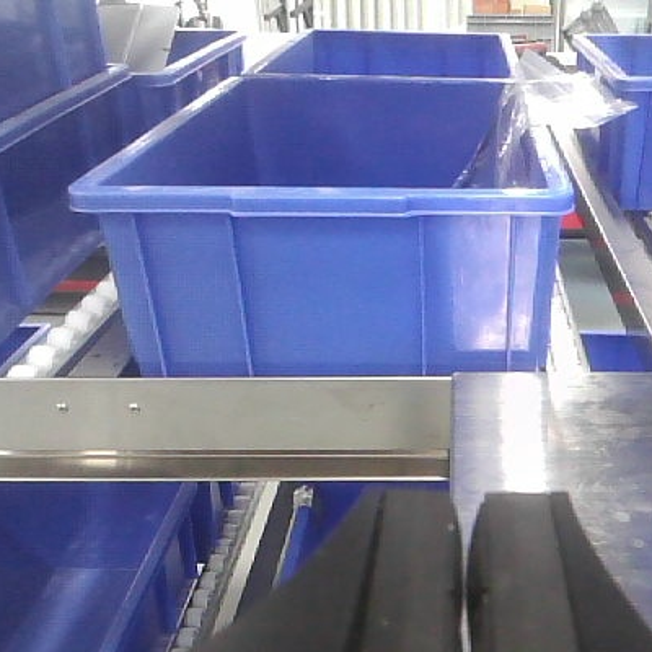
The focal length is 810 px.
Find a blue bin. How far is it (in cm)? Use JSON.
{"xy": [290, 232], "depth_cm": 56.8}
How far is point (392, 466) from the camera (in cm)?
63.4
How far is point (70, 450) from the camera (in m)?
0.643
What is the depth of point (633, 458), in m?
0.468
